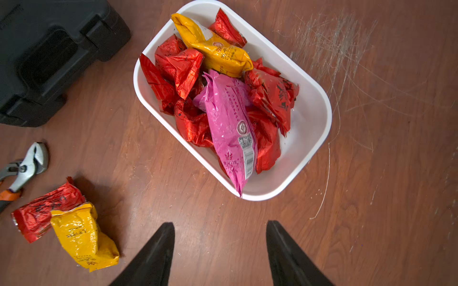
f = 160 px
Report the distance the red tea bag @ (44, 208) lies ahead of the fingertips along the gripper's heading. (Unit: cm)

~11.7 centimeters

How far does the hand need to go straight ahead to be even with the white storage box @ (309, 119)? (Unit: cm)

~15.6 centimeters

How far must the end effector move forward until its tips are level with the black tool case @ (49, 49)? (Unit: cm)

~20.1 centimeters

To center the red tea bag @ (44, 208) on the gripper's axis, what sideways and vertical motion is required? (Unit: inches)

left: 11.1 inches / down: 4.6 inches

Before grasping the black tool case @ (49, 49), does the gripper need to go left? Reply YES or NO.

YES

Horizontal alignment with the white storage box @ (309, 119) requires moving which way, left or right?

right

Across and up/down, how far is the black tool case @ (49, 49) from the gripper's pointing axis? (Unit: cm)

left: 25.5 centimeters / up: 9.5 centimeters

